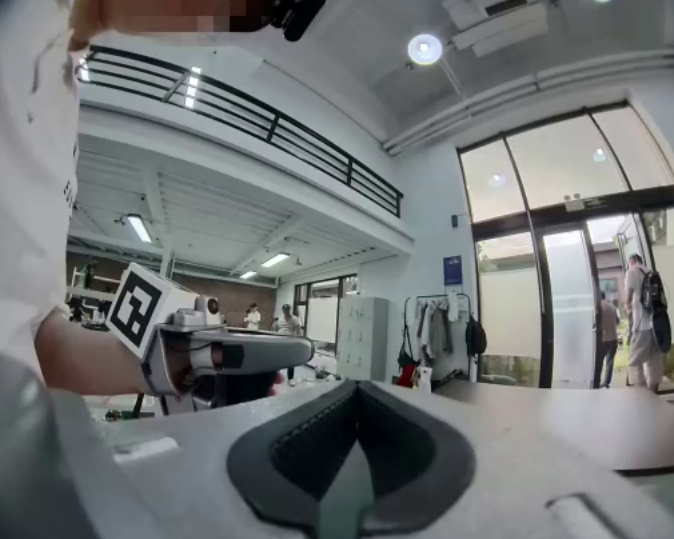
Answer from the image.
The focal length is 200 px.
What's the straight distance from the surface at x=483, y=135 over to the surface at x=324, y=120 (cm)?

282 centimeters

Looking at this photo, what's the depth of the surface at x=462, y=135 (cm)?

290 centimeters

Quick one: the surface at x=300, y=243 nearer the lens than the surface at x=324, y=120?

Nope

